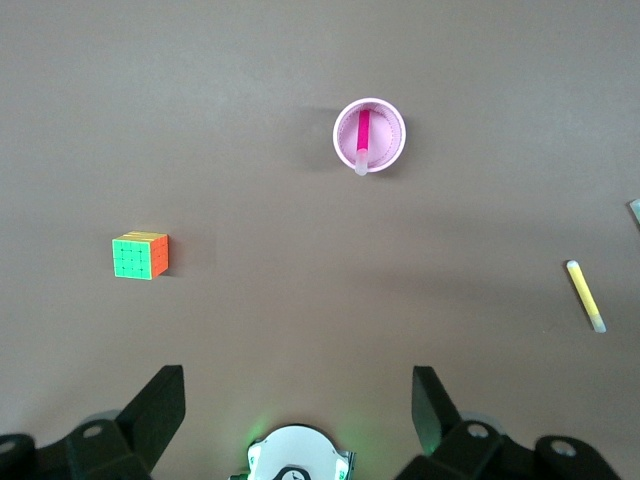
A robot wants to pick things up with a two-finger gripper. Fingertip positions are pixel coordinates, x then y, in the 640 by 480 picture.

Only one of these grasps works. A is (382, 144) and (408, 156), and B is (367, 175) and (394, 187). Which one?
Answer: A

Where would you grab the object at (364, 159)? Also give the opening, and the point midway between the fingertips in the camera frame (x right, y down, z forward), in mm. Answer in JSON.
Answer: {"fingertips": [[328, 165], [380, 138]], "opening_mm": 75, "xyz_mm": [41, -120, 507]}

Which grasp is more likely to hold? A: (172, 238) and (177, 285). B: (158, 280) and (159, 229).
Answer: B

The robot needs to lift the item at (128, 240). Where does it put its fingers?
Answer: [[127, 225], [132, 278]]

